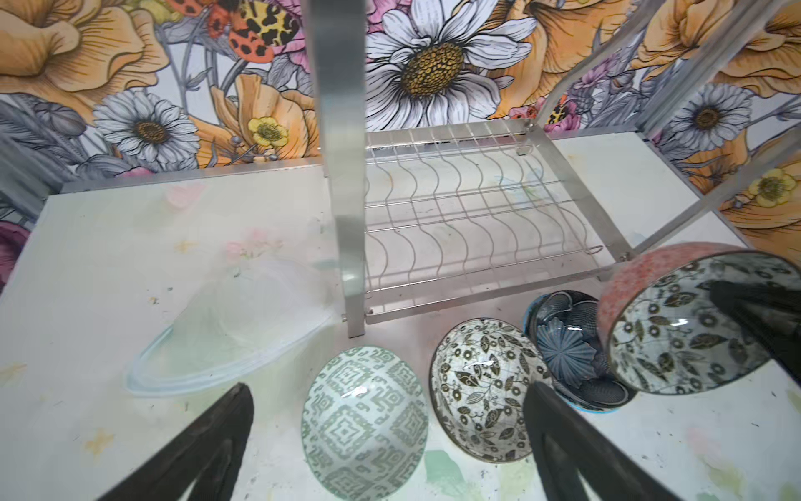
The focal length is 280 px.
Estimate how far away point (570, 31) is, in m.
0.464
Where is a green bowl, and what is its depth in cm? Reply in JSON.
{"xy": [364, 421], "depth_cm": 30.5}
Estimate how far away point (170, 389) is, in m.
0.311
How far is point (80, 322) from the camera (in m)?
0.338
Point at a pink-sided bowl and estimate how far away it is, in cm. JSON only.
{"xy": [684, 320], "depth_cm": 22.3}
